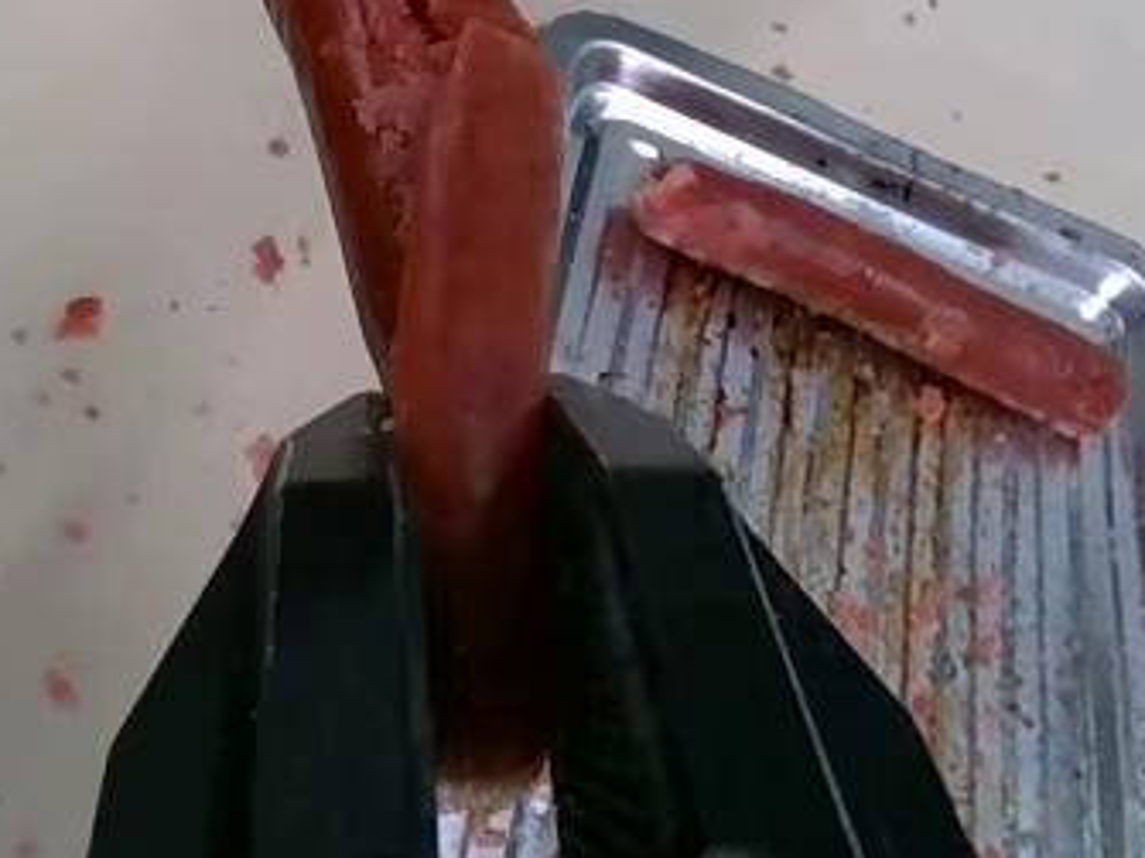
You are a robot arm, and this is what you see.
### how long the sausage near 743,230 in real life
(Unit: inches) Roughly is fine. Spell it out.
Four inches.

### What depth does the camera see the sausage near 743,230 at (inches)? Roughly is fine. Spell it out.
Nine inches.

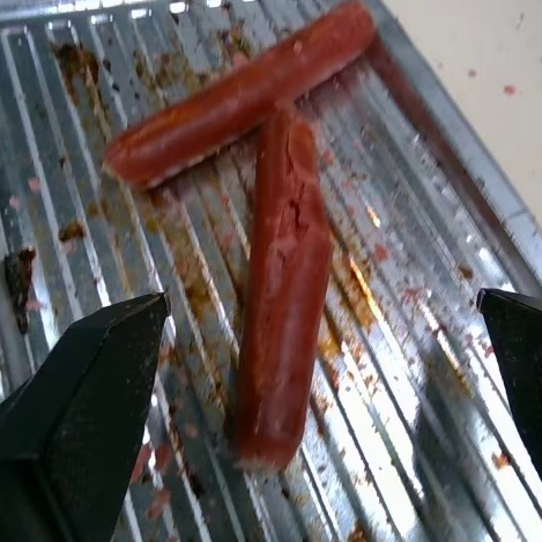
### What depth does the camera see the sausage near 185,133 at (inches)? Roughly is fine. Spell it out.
Five inches.

